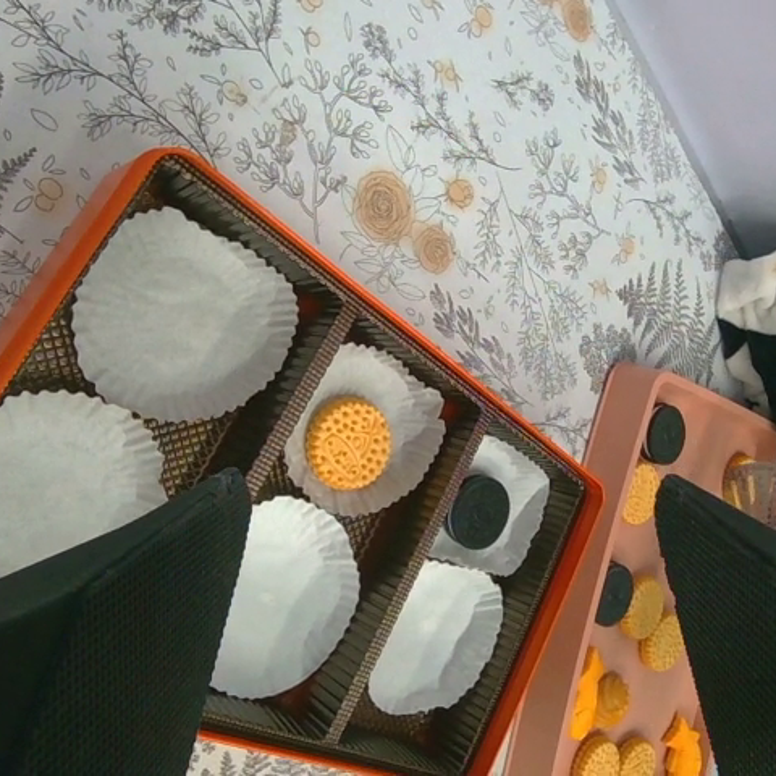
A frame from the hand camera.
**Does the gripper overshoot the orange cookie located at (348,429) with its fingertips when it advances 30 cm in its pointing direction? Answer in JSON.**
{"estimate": true}

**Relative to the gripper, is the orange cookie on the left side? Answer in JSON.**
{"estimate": true}

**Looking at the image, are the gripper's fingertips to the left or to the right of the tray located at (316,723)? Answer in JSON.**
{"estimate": "right"}

